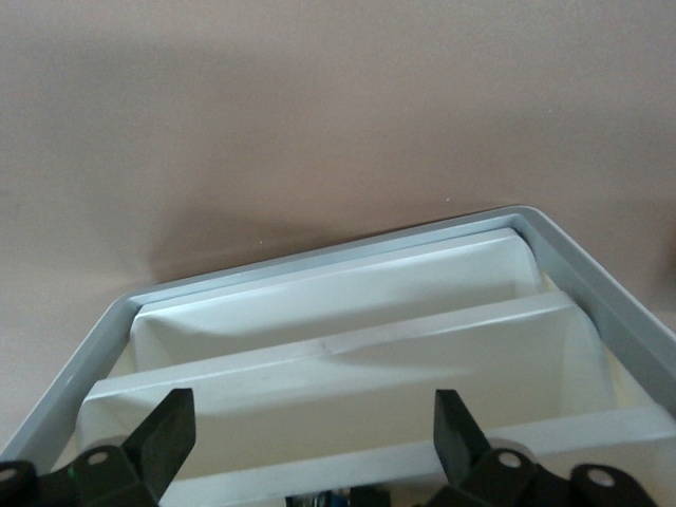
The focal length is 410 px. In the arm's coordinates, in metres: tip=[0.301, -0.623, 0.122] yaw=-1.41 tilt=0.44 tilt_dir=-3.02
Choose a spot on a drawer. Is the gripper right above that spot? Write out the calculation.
Drawer: pixel (349, 349)
Going straight down, the gripper lands at: (320, 347)
Gap right in the image ≈ 0.013 m
Gap up in the image ≈ 0.000 m
Image right, in the arm's axes = (cos(yaw), sin(yaw)) = (cos(-1.41), sin(-1.41)) = (0.160, -0.987)
Image up, in the arm's axes = (-sin(yaw), cos(yaw)) = (0.987, 0.160)
Move = gap right * image right + gap up * image up = 0.013 * (0.160, -0.987) + 0.000 * (0.987, 0.160) = (0.002, -0.013) m
Goal = tip + move = (0.301, -0.623) + (0.002, -0.013) = (0.303, -0.636) m
Distance to move = sqrt(0.002^2 + (-0.013)^2) = 0.013 m
Lined up (within 0.02 m)? 0.013 < 0.02, so yes
